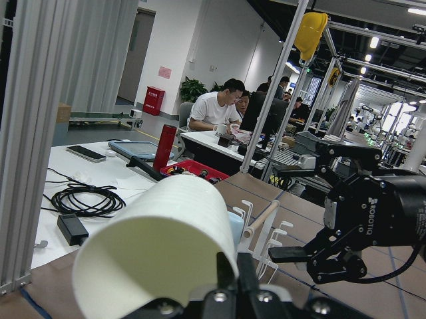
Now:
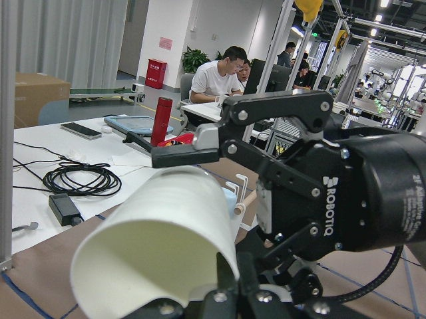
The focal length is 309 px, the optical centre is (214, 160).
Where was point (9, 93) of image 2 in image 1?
[51, 117]
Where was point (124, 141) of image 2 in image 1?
[127, 165]
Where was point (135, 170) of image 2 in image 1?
[138, 193]
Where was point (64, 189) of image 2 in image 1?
[72, 209]
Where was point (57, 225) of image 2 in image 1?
[65, 245]
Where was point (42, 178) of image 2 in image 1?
[50, 198]
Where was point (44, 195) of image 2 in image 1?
[52, 215]
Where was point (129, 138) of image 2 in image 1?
[132, 162]
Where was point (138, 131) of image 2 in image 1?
[141, 156]
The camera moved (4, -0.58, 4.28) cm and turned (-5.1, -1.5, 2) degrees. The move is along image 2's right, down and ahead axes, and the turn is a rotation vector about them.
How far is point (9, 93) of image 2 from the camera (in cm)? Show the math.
In image 1: (51, 117)
Lens distortion: small
With the camera's turn undone = (51, 117) rotated by (5.1, 1.5, -2) degrees = (57, 95)
Shift in x = 57 - 9 = 48 px
Pixels from centre = 57 - 214 = -157 px
Depth = (focal length × move right - pixels from centre × move ahead) / shift = (309 × 4 - (-157) × 4.28) / 48 = (1236 - (-671.96)) / 48 = 1907.96 / 48 = 39.7 cm
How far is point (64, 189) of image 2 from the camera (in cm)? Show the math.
In image 1: (72, 209)
Lens distortion: small
With the camera's turn undone = (72, 209) rotated by (5.1, 1.5, -2) degrees = (84, 185)
Shift in x = 84 - 64 = 20 px
Pixels from centre = 84 - 214 = -130 px
Depth = (focal length × move right - pixels from centre × move ahead) / shift = (309 × 4 - (-130) × 4.28) / 20 = (1236 - (-556.4)) / 20 = 1792.4 / 20 = 89.6 cm
